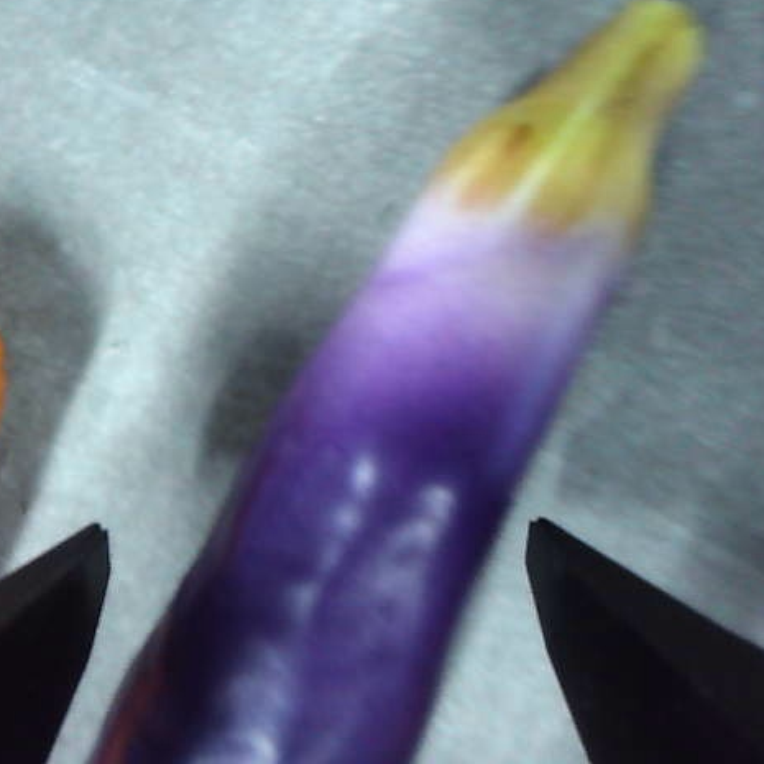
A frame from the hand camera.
how do i move the hand so it points straight at the eggplant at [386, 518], left/right and up/down
(in cm)
Right: 0.9 cm, up: 1.6 cm.
Guess how far the eggplant is from the lens. (in cm)
10.2 cm.
